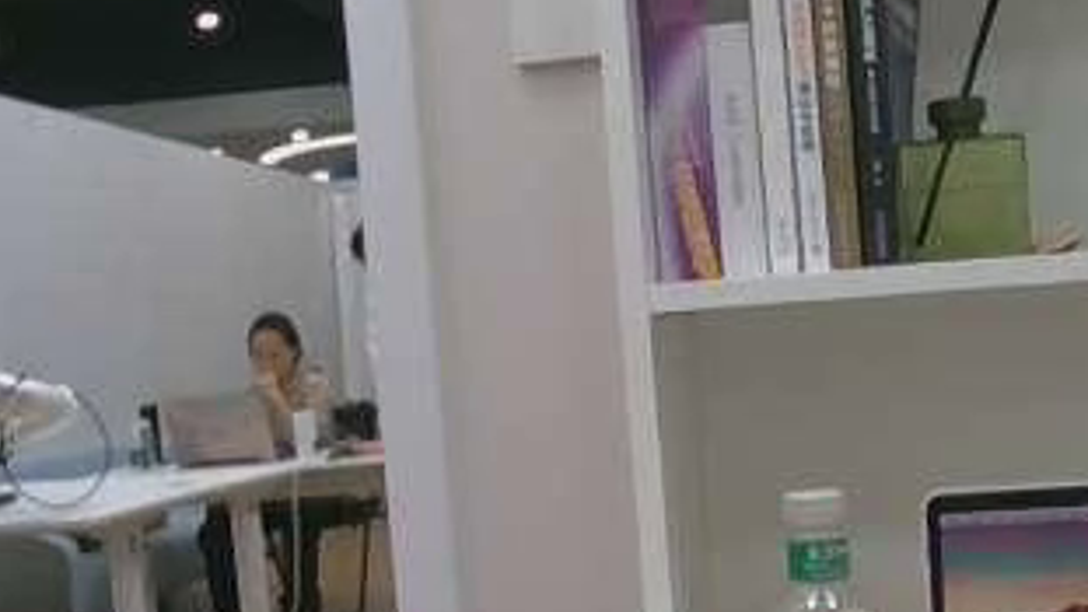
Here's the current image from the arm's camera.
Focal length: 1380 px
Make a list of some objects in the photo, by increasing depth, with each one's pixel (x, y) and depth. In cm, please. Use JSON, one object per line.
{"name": "book", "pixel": [739, 187], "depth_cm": 91.8}
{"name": "silver laptop", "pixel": [236, 428], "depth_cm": 481.2}

